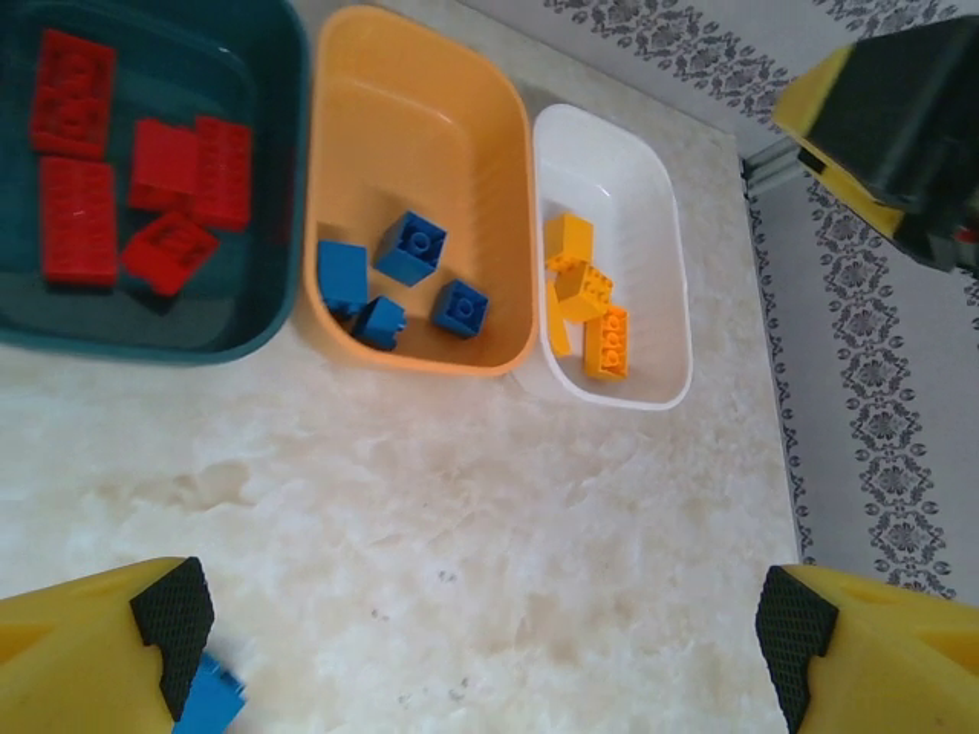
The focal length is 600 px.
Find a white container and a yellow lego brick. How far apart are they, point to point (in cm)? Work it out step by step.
White container: pixel (600, 175), depth ≈ 56.2 cm
Yellow lego brick: pixel (606, 335), depth ≈ 51.3 cm
Gap across the image ≈ 15.3 cm
Depth gap = 56.2 - 51.3 = 4.9 cm
Distance = sqrt(gap across the image^2 + depth gap^2) = sqrt(15.3^2 + 4.9^2) = 16.1 cm
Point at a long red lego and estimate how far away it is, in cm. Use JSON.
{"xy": [77, 69], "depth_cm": 32.5}
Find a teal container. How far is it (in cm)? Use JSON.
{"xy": [230, 60], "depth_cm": 39.2}
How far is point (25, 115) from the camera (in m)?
0.326
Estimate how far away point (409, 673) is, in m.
0.380
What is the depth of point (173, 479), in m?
0.331
